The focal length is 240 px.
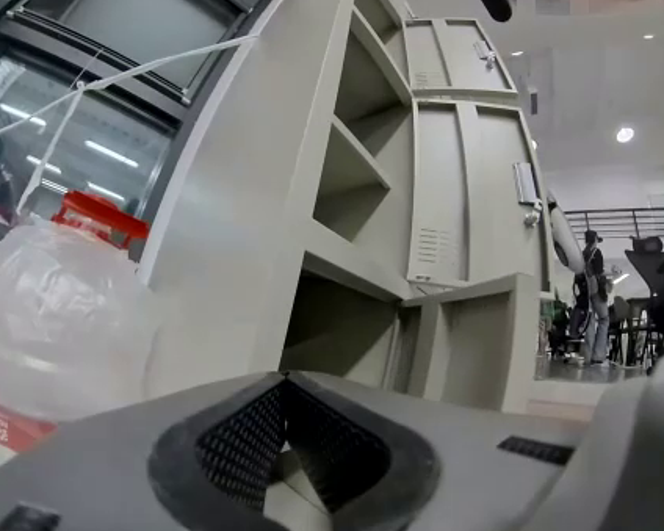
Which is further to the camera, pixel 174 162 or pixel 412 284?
pixel 174 162

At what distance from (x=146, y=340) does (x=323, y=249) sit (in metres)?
0.262

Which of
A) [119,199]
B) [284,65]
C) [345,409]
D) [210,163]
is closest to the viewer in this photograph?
[345,409]

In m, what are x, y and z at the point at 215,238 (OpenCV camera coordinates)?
(-0.134, -0.030, 0.248)

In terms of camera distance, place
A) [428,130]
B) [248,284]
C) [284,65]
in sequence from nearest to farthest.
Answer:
1. [248,284]
2. [284,65]
3. [428,130]

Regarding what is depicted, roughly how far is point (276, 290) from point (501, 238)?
40.2cm

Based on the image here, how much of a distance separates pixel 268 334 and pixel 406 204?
384mm

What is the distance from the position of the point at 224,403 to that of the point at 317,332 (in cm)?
41.7

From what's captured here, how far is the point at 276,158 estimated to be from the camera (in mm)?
215

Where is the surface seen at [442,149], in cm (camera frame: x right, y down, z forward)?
(23.7, -23.4, 45.2)

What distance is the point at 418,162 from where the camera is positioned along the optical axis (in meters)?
0.456

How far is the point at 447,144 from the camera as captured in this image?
1.481 ft

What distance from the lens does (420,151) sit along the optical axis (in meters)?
0.464

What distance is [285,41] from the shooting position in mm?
354

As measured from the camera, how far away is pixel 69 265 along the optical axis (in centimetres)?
16.7

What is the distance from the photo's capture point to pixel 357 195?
0.523 metres

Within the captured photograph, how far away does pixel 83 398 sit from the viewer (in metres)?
0.157

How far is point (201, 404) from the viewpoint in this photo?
0.069 meters

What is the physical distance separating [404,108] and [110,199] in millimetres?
931

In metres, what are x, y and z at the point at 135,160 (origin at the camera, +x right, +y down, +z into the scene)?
(-0.682, -0.374, 0.607)

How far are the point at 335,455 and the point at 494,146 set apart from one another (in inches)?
22.65

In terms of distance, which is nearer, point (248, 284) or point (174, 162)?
point (248, 284)

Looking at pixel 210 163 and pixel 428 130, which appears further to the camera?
pixel 428 130
